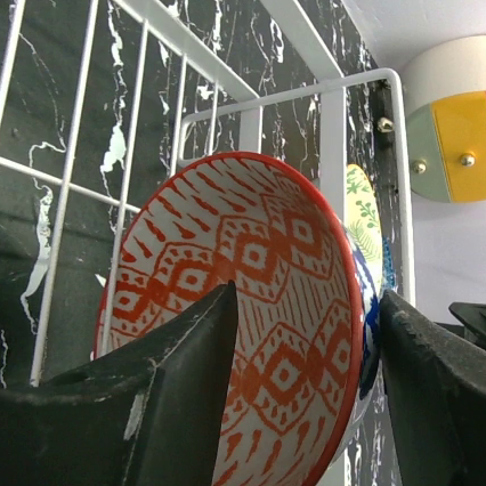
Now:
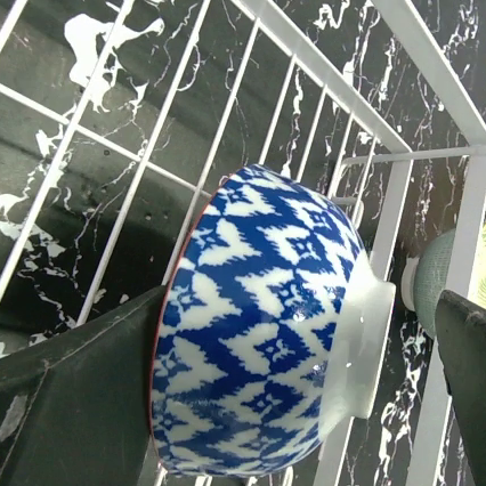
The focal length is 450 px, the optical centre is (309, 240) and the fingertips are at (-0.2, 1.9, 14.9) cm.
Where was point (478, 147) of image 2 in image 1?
[327, 83]
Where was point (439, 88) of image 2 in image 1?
[282, 13]
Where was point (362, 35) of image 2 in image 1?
out of view
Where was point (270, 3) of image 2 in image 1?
out of view
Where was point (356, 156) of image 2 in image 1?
[199, 112]
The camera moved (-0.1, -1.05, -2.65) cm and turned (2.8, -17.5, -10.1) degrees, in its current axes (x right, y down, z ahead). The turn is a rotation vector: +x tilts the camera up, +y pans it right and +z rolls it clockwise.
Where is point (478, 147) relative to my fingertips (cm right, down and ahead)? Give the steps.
Same point in image 1: (327, 83)
Lens distortion: small
With the camera's turn undone = (327, 83) rotated by (-2.8, 17.5, 10.1) degrees = (497, 116)
Parallax in y = 116 − 147 = -31 px
Pixels from centre = 116 − 240 = -124 px
Depth = (focal length × move down − pixels from centre × move ahead) / parallax = (450 × (-1.05) − (-124) × (-2.65)) / (-31) = (-472.5 − 328.6) / (-31) = -801.1 / (-31) = 25.8 cm
Right of the camera = (x − centre x) × depth / focal length = (478 − 309) × 25.8 / 450 = 9.7 cm
Down from the camera = (y − centre y) × depth / focal length = (147 − 240) × 25.8 / 450 = -5.3 cm
Offset = (right, down, depth) − fingertips = (9.7, -5.3, 25.8) − (-0.2, 1.9, 14.9) = (9.9, -7.2, 10.9) cm
Is that point where the fingertips would close? no
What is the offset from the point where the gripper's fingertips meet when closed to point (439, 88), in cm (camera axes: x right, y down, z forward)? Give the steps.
Same point in image 1: (282, 13)
Lens distortion: small
With the camera's turn undone = (282, 13) rotated by (-2.8, 17.5, 10.1) degrees = (460, 42)
Parallax in y = 42 − 88 = -46 px
Pixels from centre = 42 − 240 = -198 px
Depth = (focal length × move down − pixels from centre × move ahead) / parallax = (450 × (-1.05) − (-198) × (-2.65)) / (-46) = (-472.5 − 524.7) / (-46) = -997.2 / (-46) = 21.7 cm
Right of the camera = (x − centre x) × depth / focal length = (439 − 309) × 21.7 / 450 = 6.3 cm
Down from the camera = (y − centre y) × depth / focal length = (88 − 240) × 21.7 / 450 = -7.3 cm
Offset = (right, down, depth) − fingertips = (6.3, -7.3, 21.7) − (-0.2, 1.9, 14.9) = (6.5, -9.2, 6.8) cm
Is that point where the fingertips would close? no
